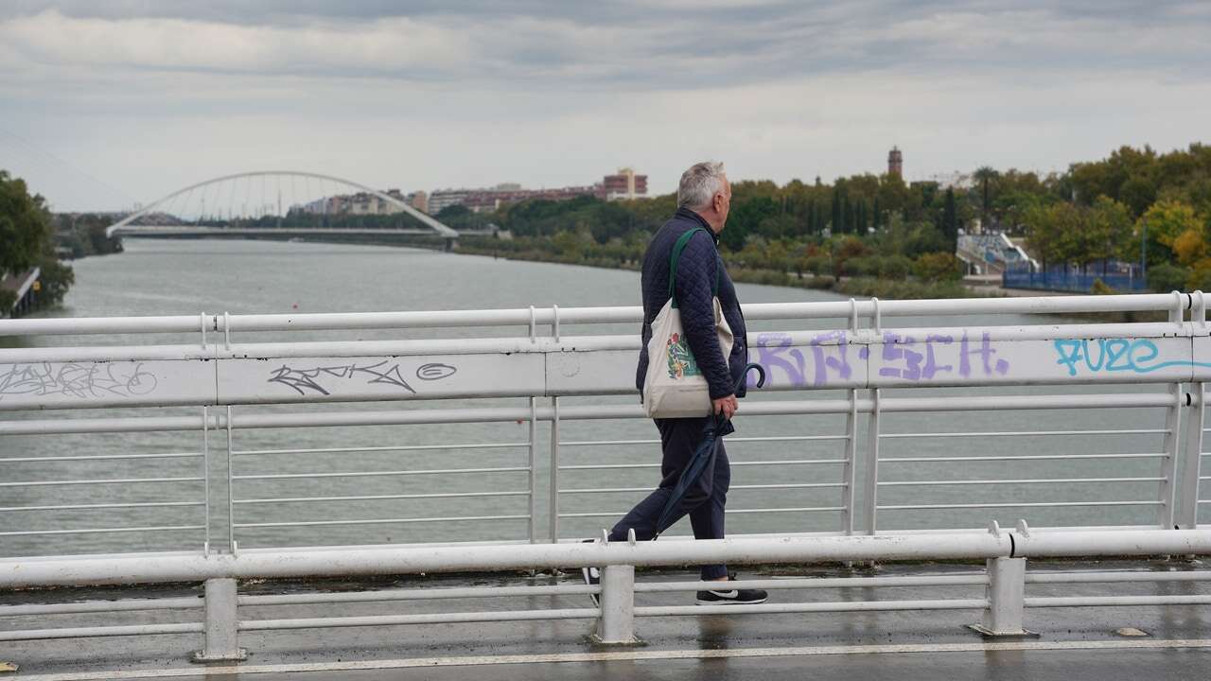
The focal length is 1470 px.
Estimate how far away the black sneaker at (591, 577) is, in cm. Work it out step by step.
Opposite edges: (587, 539), (594, 606)
Actual size across the line of sight ≈ 28.3 cm
Apparent size = √((594 - 587)² + (606 - 539)²) = 67 px
Depth = focal length · actual size / apparent size = 1470 · 28.3 / 67 = 620.9 cm
